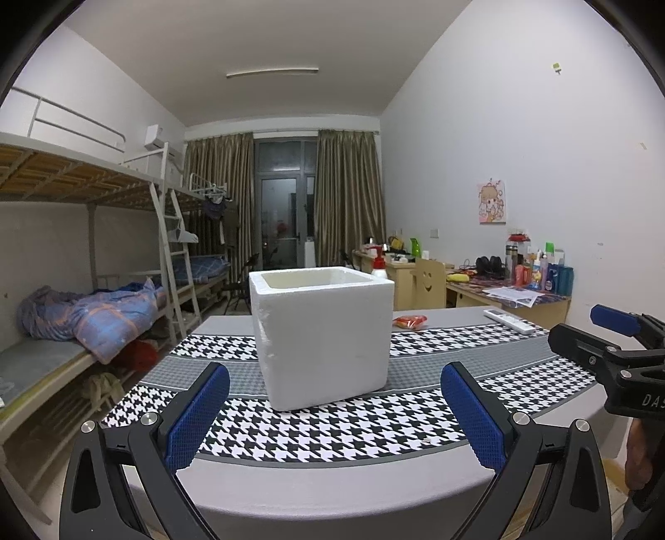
does the bench located at 333,490 sit further than 0.086 meters away from the lens
(Y/N) Y
Depth ordering question: the spot at pixel 379,366 in front of the spot at pixel 270,175 relative to the camera? (Y/N) Y
camera to the spot at pixel 153,112 distance pls
In m, please. The spot at pixel 153,112 sits about 2.27 meters away.
Between the spot at pixel 194,146 and the spot at pixel 473,446, which is at greater depth? The spot at pixel 194,146, by depth.
Range to the spot at pixel 402,135 in m? Around 2.91 meters.
distance the bench located at 333,490 and the spot at pixel 153,112
In m, please. I get 4.26 meters.
What's the range from the camera to the spot at pixel 211,270 in m? About 3.21 meters from the camera.
